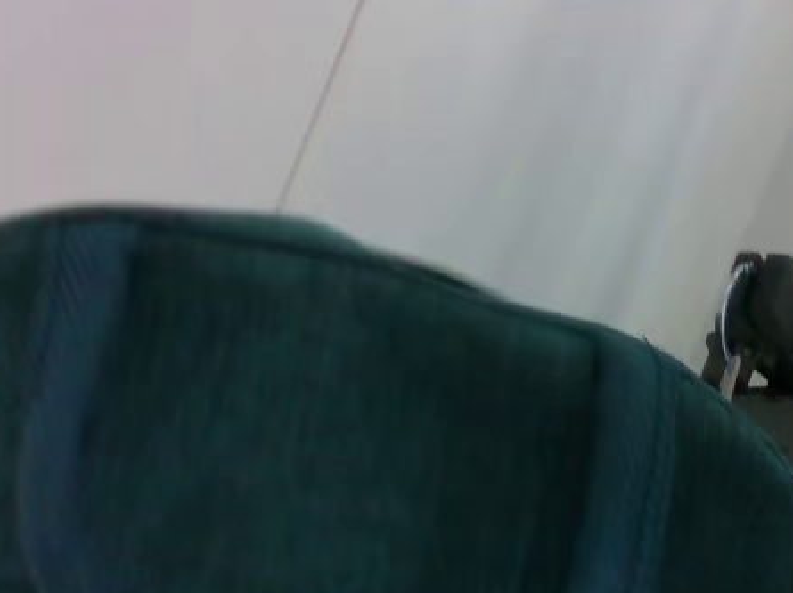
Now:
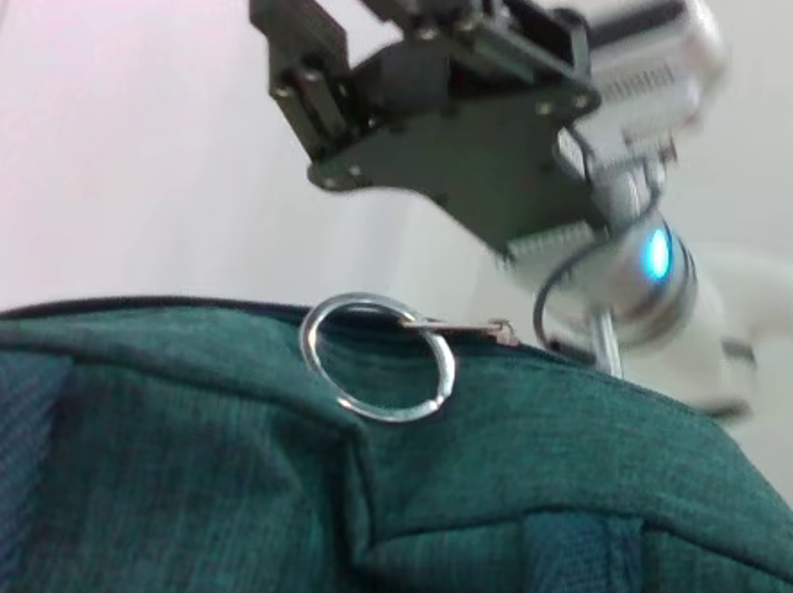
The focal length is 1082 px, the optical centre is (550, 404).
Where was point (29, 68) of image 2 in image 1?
[356, 123]
